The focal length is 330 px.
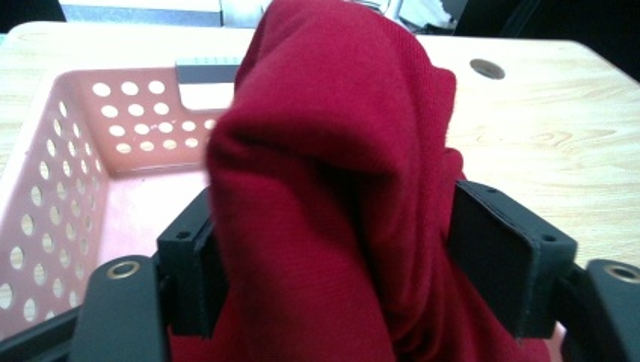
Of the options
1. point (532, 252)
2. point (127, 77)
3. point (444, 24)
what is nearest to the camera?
point (532, 252)

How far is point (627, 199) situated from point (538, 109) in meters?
0.14

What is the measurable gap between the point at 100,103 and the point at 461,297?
8.75 inches

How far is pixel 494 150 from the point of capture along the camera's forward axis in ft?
1.09

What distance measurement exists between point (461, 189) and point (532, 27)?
1.65m

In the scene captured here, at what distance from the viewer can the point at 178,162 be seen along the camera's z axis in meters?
0.25

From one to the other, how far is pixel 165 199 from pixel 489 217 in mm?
215

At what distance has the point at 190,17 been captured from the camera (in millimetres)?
1583

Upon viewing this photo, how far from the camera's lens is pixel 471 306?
0.08 meters

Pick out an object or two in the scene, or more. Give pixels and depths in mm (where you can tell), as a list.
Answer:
- basket (68, 151): 180 mm
- red cloth (340, 136)

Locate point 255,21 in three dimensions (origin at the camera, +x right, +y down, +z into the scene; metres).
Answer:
(-0.346, -0.859, 1.757)

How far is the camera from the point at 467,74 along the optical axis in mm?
422

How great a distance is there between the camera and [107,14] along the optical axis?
1.47m

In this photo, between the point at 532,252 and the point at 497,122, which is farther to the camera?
the point at 497,122

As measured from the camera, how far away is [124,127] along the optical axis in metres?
0.22

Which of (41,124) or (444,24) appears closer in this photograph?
(41,124)

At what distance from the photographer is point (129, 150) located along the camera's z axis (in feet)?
0.76

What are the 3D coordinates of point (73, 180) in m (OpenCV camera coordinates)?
(-0.136, -0.001, 0.180)
